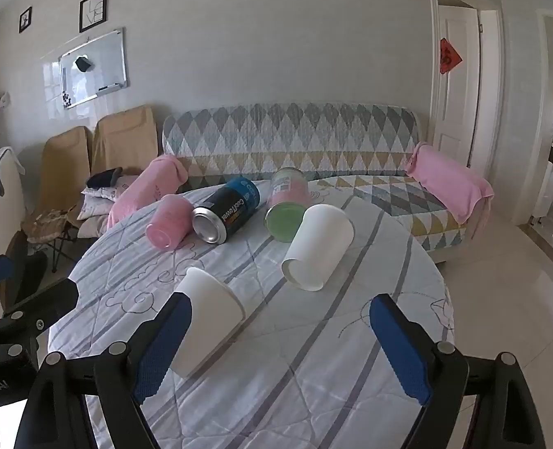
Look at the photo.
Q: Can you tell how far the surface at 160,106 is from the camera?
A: 132.2 cm
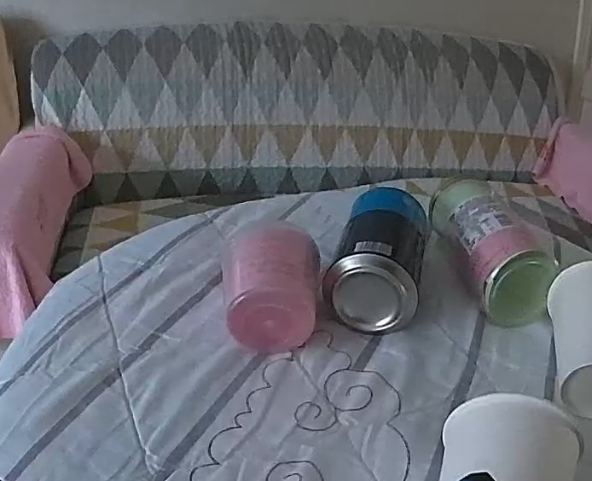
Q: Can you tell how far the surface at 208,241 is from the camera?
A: 43.7 cm
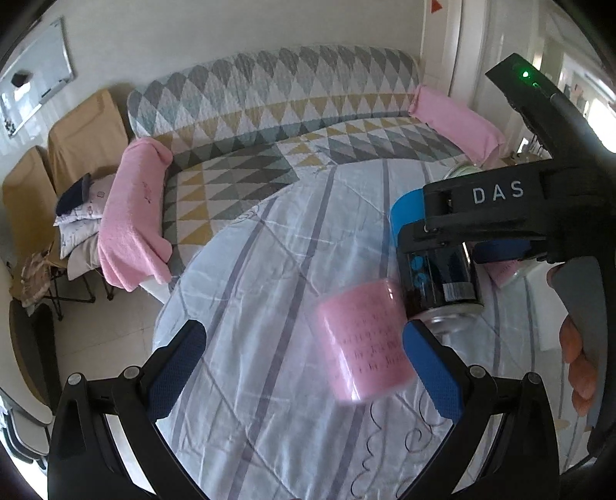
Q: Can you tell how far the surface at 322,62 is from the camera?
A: 84.7 cm
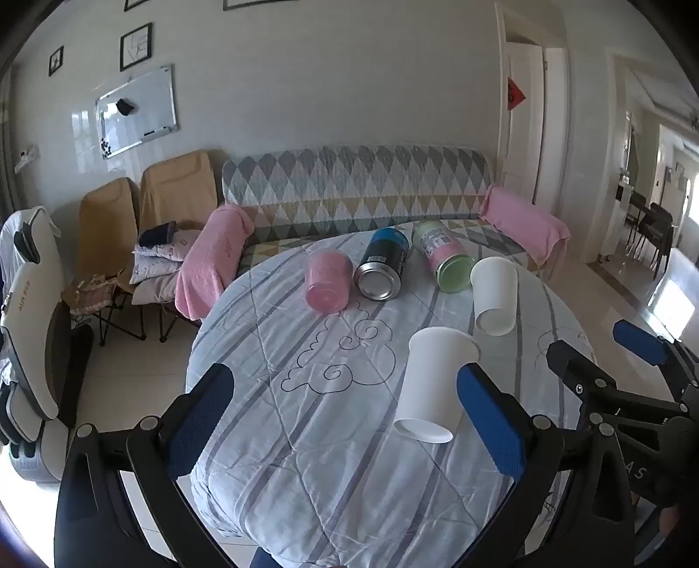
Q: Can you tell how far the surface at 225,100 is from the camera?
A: 107.1 cm
